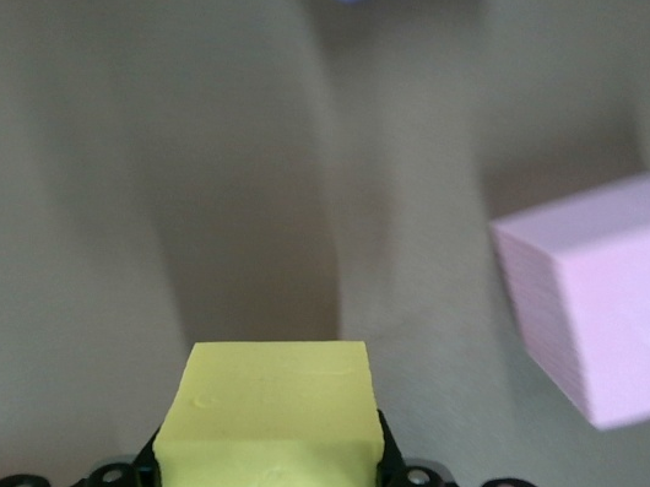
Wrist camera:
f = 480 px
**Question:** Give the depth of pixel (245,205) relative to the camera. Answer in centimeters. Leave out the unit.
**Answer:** 20.0

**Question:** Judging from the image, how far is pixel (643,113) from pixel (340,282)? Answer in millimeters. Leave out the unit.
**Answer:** 134

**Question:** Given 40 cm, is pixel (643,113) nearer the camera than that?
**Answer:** Yep

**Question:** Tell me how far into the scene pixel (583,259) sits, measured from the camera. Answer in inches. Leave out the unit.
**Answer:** 5.5

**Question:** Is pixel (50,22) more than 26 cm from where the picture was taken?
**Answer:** Nope

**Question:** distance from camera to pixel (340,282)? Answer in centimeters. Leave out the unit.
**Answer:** 20.5

